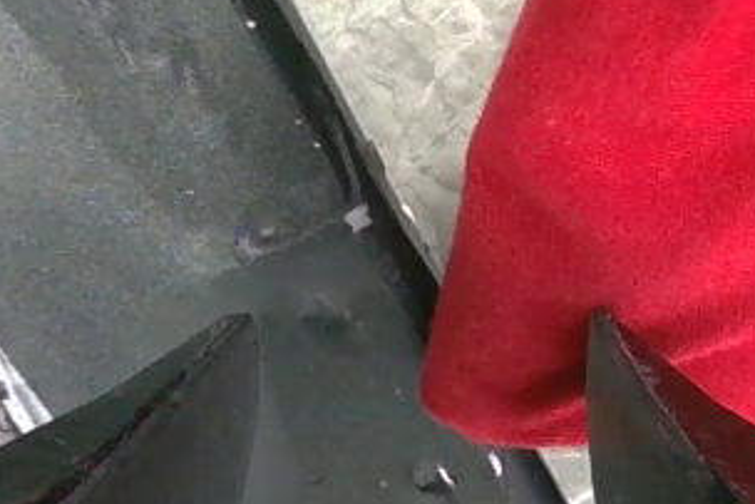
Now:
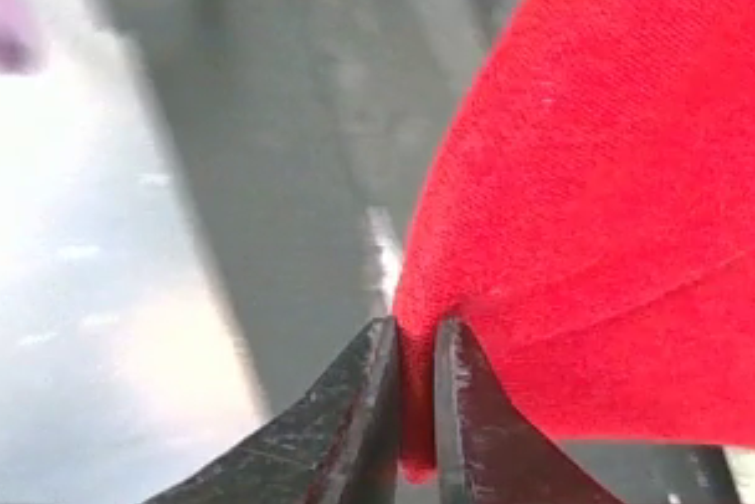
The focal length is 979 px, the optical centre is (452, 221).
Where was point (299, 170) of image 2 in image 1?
out of view
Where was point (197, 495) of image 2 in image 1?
on the gripper
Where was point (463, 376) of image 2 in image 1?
on the gripper
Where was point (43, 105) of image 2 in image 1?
out of view
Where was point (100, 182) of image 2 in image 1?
out of view
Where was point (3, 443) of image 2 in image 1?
out of view
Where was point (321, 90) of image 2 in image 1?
out of view
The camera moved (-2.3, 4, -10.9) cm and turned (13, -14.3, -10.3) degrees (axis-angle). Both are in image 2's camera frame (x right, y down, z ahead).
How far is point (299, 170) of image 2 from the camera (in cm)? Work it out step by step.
In image 1: out of view, so can't triangulate
Depth by eye ≈ 27.5 cm
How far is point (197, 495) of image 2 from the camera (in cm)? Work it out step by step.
In image 1: it moves with the camera, so can't triangulate
Depth by eye ≈ 8.2 cm
